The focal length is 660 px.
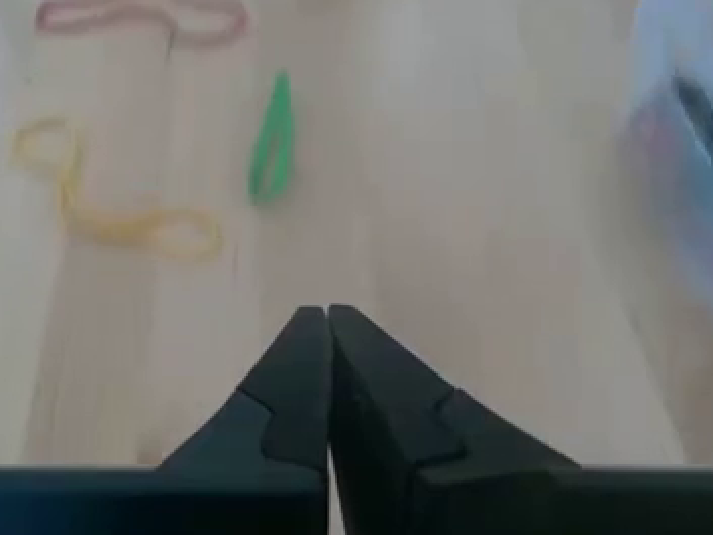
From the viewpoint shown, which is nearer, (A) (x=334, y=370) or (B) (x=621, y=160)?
(A) (x=334, y=370)

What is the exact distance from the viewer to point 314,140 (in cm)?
32.2

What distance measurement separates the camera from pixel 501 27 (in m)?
0.36

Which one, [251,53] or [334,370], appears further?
[251,53]

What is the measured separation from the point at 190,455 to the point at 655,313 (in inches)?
9.32

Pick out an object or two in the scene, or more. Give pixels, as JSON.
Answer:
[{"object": "green band", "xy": [273, 138]}]

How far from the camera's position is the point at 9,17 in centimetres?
40.1

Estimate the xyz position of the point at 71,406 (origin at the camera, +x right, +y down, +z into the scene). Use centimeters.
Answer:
(-11.2, 5.5, 24.6)

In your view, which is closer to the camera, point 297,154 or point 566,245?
point 566,245

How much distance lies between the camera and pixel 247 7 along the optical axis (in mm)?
389

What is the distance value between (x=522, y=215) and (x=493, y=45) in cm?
11.4

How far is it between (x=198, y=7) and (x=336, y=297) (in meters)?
0.23

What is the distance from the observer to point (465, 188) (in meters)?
0.30

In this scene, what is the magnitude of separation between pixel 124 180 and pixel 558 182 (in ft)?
0.66

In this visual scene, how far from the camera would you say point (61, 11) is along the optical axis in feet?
1.32

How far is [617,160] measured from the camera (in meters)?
0.31

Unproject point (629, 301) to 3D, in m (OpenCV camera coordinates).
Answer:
(0.101, 0.012, 0.266)

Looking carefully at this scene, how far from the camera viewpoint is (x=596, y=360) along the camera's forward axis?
25.2 cm
